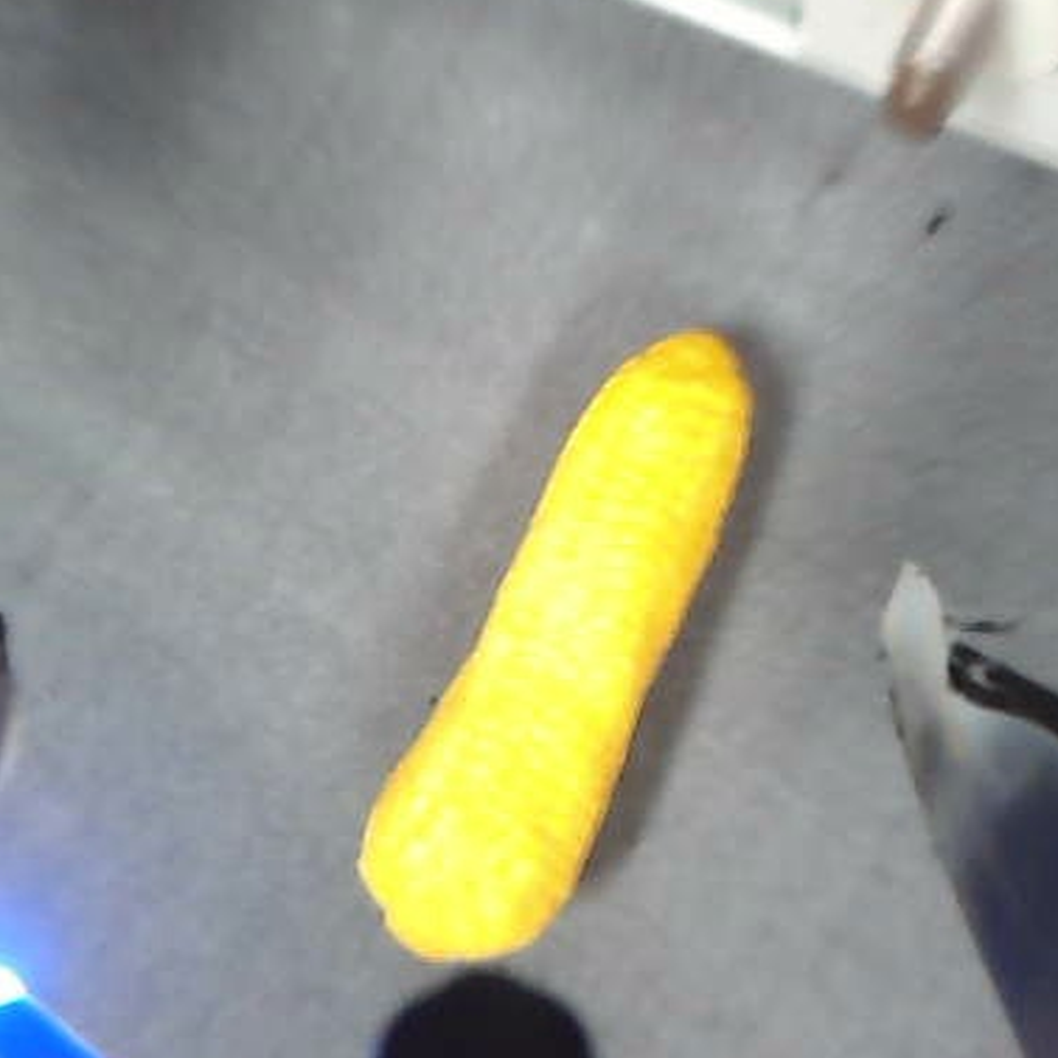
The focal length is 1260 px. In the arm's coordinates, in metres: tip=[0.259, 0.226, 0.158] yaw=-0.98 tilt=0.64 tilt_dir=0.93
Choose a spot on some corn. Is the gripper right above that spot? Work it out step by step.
Corn: pixel (484, 823)
Going straight down, the gripper lands at: (622, 679)
Error right in the image ~ -0.023 m
Error up in the image ~ -0.027 m
Image right, in the arm's axes = (cos(yaw), sin(yaw)) = (cos(-0.98), sin(-0.98)) = (0.557, -0.830)
Image up, in the arm's axes = (-sin(yaw), cos(yaw)) = (0.830, 0.557)
Move = error right * image right + error up * image up = -0.023 * (0.557, -0.830) + (-0.027) * (0.830, 0.557) = (-0.035, 0.004) m
New position = tip + move = (0.259, 0.226) + (-0.035, 0.004) = (0.224, 0.230) m
Distance to move = sqrt((-0.035)**2 + 0.004**2) = 0.035 m
Lined up (within 0.02 m)? 0.035 >= 0.02, so no
